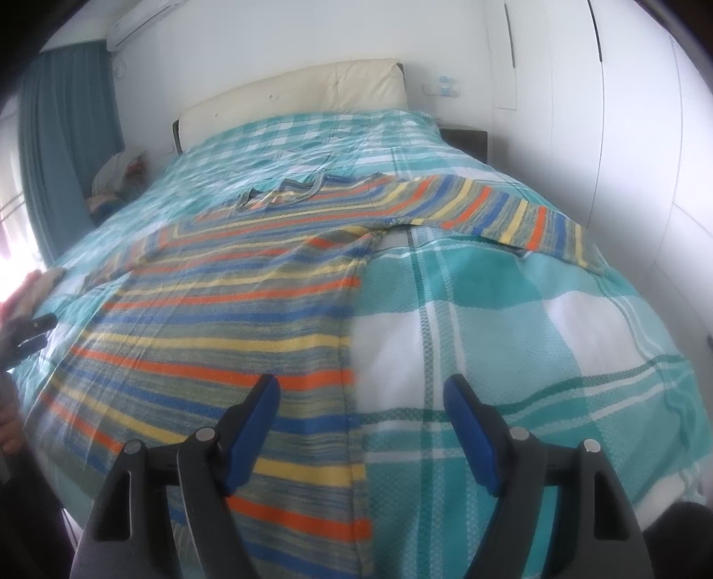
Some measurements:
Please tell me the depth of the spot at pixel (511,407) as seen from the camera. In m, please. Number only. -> 0.122
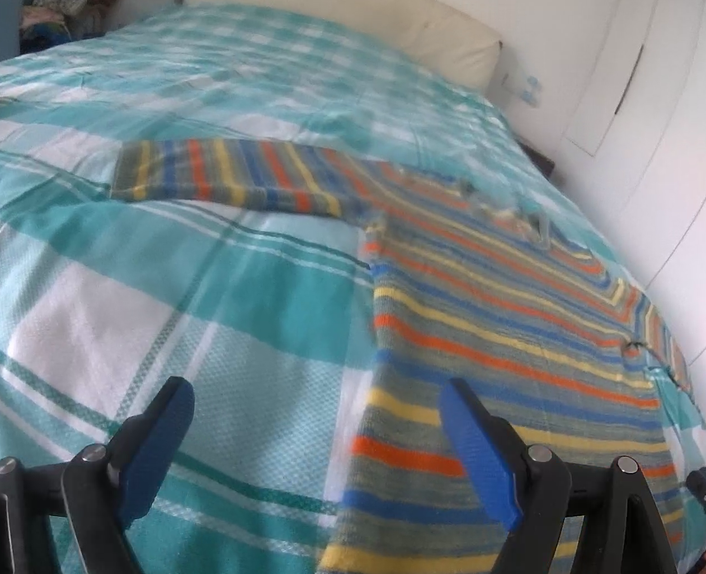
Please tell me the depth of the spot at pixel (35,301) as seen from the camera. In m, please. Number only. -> 0.131
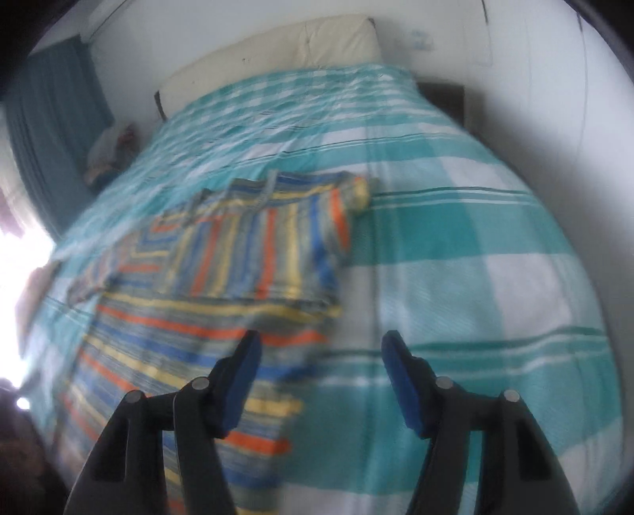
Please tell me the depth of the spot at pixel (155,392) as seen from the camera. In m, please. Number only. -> 0.161
